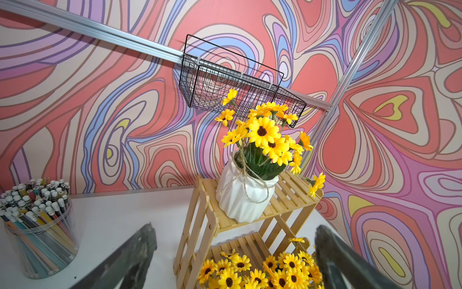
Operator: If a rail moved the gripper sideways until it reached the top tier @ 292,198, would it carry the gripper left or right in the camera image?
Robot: right
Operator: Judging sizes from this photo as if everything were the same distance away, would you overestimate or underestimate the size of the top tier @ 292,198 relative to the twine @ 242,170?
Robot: underestimate
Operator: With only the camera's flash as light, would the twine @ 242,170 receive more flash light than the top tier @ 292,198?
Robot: yes
